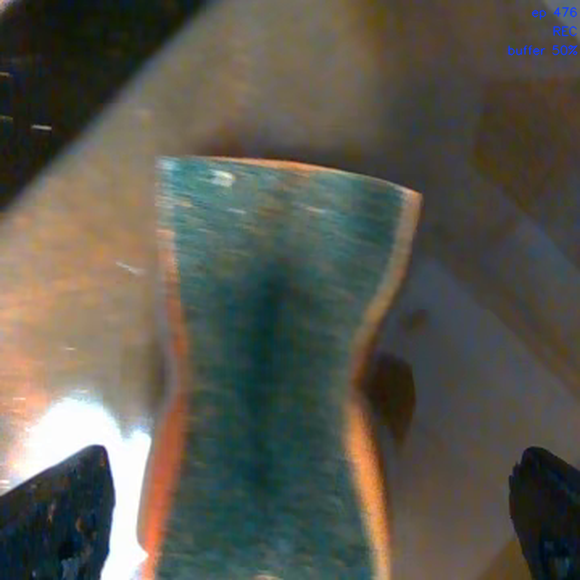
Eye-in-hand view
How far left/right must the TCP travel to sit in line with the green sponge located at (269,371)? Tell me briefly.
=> 0.3 inches to the left or so.
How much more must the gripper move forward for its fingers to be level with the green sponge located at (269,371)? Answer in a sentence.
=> The green sponge located at (269,371) is 0.5 inches ahead.
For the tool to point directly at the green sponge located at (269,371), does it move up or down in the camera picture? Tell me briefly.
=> Up, in the camera frame.
